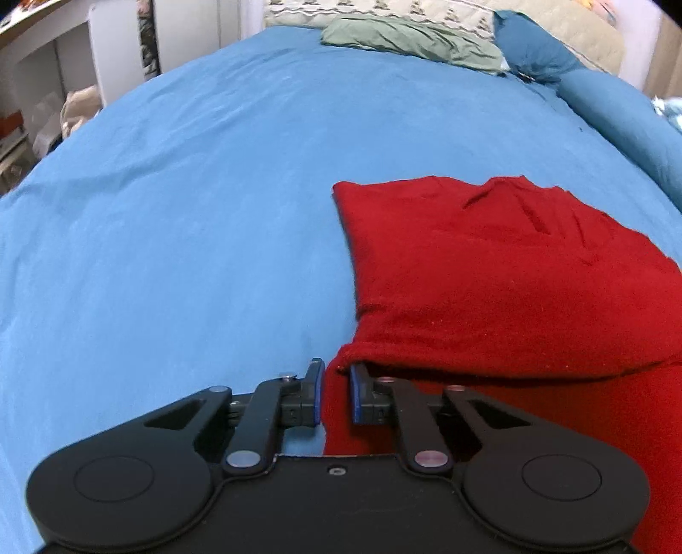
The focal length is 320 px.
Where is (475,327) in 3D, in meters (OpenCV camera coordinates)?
(0.070, 0.017, 0.147)

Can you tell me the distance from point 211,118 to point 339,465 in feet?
1.26

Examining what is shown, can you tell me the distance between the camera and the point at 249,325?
0.15 meters

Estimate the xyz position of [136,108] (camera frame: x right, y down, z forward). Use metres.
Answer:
(-0.294, -0.273, 0.331)

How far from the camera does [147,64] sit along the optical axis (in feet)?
1.97

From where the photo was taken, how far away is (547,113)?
553 mm

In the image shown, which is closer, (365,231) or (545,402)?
(545,402)

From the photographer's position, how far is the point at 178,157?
0.25 metres

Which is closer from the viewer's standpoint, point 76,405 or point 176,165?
point 76,405

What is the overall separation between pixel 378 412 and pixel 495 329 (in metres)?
0.09

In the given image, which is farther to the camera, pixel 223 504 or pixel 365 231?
pixel 365 231

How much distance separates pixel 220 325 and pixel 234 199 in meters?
0.11

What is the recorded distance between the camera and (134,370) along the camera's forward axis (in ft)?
0.42

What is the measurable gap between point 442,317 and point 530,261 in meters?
0.09

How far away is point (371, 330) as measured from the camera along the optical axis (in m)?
0.15

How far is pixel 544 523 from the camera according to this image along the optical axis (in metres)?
0.03

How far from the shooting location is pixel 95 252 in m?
0.17

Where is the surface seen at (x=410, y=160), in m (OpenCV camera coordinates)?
(0.070, -0.128, 0.275)

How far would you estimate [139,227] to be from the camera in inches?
7.47

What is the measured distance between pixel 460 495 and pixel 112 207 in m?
0.28

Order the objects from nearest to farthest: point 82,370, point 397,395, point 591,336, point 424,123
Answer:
1. point 397,395
2. point 82,370
3. point 591,336
4. point 424,123

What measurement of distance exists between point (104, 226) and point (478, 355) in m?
0.26

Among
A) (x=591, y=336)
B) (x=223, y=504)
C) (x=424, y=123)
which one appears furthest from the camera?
(x=424, y=123)
